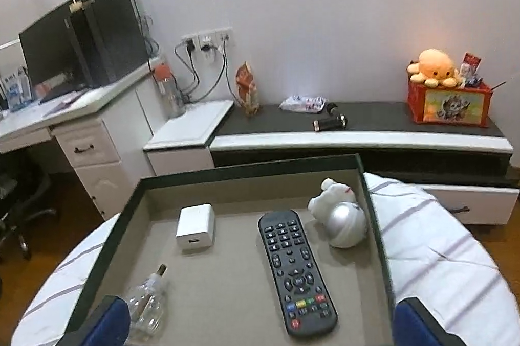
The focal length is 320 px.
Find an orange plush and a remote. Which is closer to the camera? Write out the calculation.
Orange plush: at (434, 69), depth ≈ 93.0 cm
Remote: at (306, 304), depth ≈ 26.6 cm
Comparison: 26.6 < 93.0
Closer: remote
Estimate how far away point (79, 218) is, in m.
1.73
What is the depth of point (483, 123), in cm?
98.6
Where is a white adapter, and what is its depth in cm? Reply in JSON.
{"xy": [195, 226], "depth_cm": 35.4}
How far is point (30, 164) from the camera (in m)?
1.58
